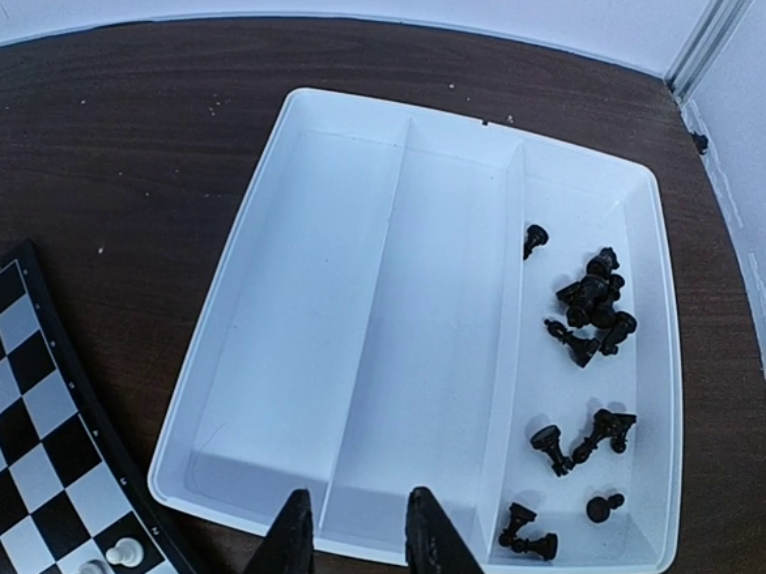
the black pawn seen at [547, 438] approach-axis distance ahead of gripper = 95 millimetres
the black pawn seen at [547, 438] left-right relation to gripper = right
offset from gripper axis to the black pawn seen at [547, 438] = 102 millimetres right / 80 millimetres down
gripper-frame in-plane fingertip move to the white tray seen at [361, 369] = 2 millimetres right / 60 millimetres down
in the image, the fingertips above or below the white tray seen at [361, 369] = below
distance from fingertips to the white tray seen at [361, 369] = 150 millimetres
